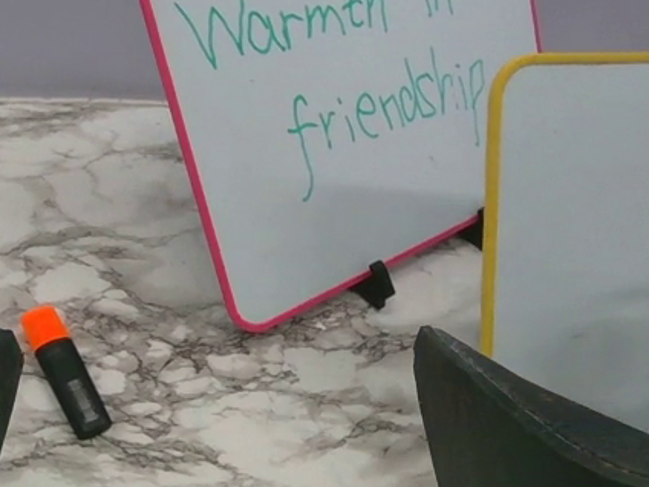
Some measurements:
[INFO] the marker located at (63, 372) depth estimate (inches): 17
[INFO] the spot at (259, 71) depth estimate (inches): 19
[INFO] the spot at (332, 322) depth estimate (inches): 21
